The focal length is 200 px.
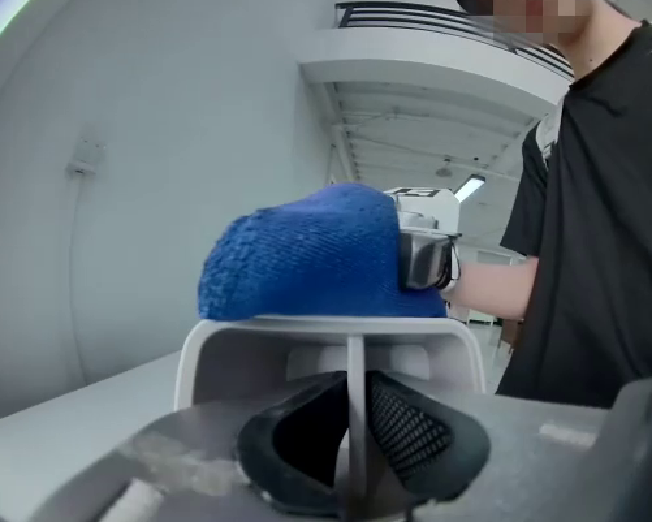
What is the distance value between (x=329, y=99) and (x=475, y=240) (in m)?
3.286

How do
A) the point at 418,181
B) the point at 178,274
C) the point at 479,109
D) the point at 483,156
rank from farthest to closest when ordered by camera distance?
the point at 418,181
the point at 483,156
the point at 479,109
the point at 178,274

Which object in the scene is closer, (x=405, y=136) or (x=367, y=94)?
(x=367, y=94)

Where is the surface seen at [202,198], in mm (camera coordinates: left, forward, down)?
(470, 686, -237)

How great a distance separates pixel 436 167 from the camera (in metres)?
2.197

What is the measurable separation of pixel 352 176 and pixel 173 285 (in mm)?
2581

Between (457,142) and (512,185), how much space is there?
3.764 feet

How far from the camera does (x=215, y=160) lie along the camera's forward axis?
0.703m

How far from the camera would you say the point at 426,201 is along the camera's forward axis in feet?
0.552

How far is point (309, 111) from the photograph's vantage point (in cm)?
130.6

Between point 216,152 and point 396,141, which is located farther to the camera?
point 396,141

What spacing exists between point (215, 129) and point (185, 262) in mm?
513

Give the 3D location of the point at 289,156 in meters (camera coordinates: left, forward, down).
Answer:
(0.248, 1.223, -0.681)

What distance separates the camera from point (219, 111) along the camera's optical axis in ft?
2.106

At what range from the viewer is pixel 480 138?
4.817 ft

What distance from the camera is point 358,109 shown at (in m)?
1.622

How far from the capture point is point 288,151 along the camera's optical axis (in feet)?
3.902

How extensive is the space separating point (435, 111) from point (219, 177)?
6.027 ft

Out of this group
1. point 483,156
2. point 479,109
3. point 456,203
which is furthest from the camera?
point 483,156

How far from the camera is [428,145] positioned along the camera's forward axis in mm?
1846

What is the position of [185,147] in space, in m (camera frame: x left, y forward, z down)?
(0.485, 0.565, -0.385)

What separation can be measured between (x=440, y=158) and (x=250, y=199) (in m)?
2.239

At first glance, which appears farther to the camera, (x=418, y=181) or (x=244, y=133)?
(x=418, y=181)
